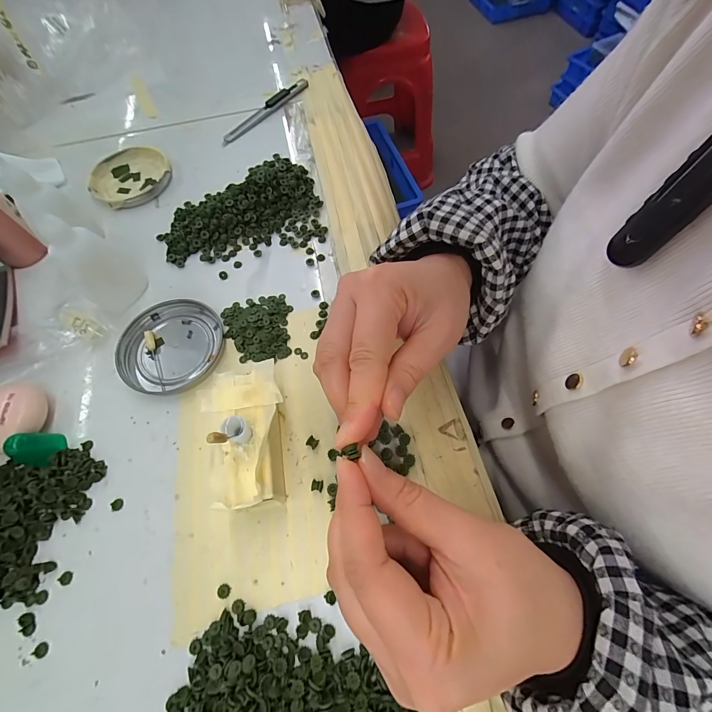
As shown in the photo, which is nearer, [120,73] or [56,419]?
[56,419]

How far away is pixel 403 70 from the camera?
1113 millimetres

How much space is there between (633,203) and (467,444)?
0.163 meters

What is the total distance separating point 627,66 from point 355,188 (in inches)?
8.01

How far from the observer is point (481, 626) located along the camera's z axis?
0.125m

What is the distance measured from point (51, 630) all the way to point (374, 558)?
21.2cm

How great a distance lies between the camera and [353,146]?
1.193 feet

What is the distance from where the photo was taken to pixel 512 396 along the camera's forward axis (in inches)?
11.69

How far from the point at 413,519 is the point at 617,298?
164 mm

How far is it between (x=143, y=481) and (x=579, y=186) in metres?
0.342

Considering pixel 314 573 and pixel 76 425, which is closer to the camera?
pixel 314 573

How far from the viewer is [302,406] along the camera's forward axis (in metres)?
0.250

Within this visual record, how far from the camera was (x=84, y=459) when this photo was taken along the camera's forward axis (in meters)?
0.238

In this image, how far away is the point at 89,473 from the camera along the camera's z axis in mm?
233

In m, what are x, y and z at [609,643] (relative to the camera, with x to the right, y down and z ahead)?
(0.096, 0.109, 0.132)

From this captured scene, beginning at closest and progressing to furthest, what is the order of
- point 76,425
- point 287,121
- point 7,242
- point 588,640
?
point 588,640 → point 76,425 → point 7,242 → point 287,121

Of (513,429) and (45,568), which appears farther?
(513,429)

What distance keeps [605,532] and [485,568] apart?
0.074m

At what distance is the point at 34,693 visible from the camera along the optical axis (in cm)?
18.9

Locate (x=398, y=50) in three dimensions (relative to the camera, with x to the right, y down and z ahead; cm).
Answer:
(13.1, -94.2, 107.9)

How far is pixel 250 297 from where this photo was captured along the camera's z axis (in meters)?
0.294

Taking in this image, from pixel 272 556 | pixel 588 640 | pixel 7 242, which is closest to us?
pixel 588 640

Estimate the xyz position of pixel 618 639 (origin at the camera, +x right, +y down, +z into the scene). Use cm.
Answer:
(9.9, 10.7, 13.2)
